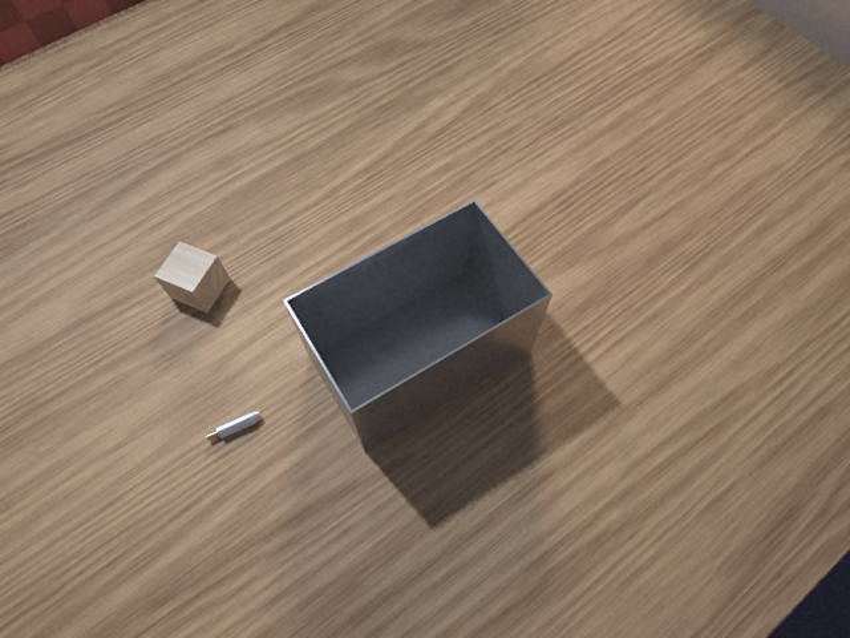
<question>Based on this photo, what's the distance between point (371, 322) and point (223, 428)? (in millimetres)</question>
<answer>163</answer>
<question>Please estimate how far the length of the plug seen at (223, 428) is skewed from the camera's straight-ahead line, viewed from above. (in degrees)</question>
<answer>65</answer>
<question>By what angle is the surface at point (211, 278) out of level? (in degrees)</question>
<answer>89</answer>
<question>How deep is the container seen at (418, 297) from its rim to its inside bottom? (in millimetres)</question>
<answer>112</answer>
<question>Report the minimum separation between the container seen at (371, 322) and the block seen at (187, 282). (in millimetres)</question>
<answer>112</answer>
